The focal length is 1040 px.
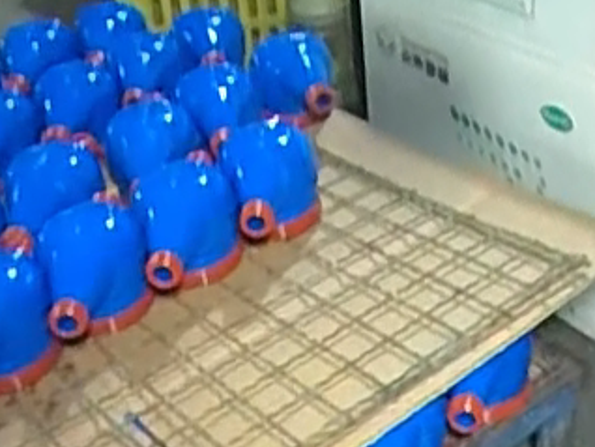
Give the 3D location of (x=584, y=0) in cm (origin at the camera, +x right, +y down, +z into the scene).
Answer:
(25.4, -19.6, 89.5)

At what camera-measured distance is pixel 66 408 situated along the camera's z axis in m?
0.743

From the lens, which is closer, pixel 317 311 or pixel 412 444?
pixel 412 444

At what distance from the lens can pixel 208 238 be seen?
850 millimetres

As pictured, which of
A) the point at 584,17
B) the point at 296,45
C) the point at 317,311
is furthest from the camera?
the point at 296,45

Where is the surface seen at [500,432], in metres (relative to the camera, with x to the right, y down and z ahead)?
(0.157, 0.162, 0.809)

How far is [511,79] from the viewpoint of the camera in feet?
3.366

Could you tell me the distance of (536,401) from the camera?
83.0 centimetres

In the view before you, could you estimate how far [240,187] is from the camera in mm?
866

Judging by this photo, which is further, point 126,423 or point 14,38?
point 14,38

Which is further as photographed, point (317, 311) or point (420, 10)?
point (420, 10)

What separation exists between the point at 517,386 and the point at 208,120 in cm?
38.7

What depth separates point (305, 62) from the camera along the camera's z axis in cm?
102.5

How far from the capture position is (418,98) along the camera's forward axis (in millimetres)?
1161

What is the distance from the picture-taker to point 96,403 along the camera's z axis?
745 mm

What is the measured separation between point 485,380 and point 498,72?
402 mm

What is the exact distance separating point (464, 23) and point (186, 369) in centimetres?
49.2

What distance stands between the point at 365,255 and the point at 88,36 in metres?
0.459

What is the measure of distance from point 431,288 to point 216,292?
170 millimetres

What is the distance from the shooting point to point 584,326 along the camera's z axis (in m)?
1.064

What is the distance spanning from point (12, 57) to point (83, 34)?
0.397ft

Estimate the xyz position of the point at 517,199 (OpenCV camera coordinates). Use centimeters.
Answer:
(19.2, -2.1, 89.8)

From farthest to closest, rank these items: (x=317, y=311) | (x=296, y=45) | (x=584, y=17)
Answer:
(x=296, y=45) → (x=584, y=17) → (x=317, y=311)
